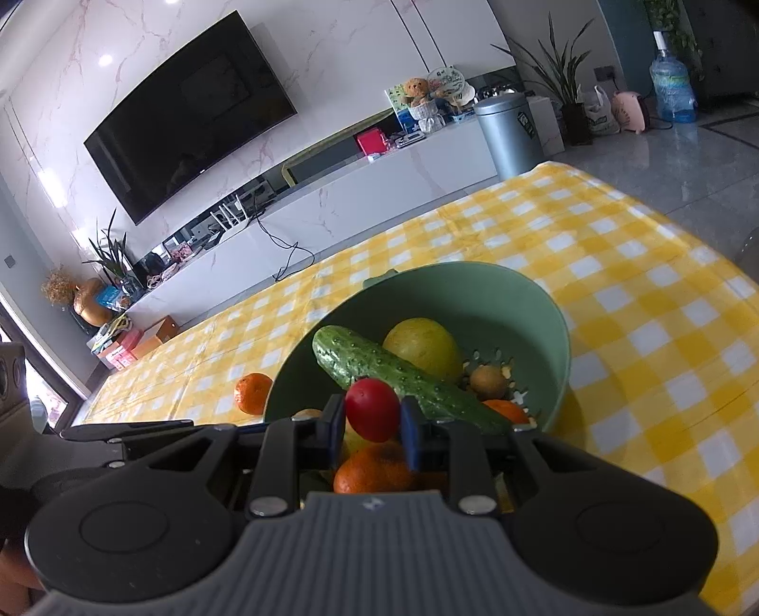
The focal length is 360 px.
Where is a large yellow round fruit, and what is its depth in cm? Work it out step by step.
Pixel: (422, 343)
Edges: (395, 326), (462, 365)
Size in pixels = sqrt((462 - 395)^2 + (365 - 326)^2) = 78 px
Actual size ≈ 5.6 cm
Distance from the camera = focal length * actual size / size in pixels = 360 * 5.6 / 78 = 25.8 cm
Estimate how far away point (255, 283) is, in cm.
186.1
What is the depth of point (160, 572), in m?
0.035
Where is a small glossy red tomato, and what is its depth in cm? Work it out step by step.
Pixel: (373, 407)
Edges: (372, 378), (372, 441)
Size in pixels = 441 - 378 = 63 px
Actual size ≈ 2.5 cm
Distance from the camera = focal length * actual size / size in pixels = 360 * 2.5 / 63 = 14.3 cm
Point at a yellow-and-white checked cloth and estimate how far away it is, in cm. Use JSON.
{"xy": [662, 319], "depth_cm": 21.2}
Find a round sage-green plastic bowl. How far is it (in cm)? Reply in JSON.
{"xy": [488, 306], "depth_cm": 25.1}
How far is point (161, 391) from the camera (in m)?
0.516
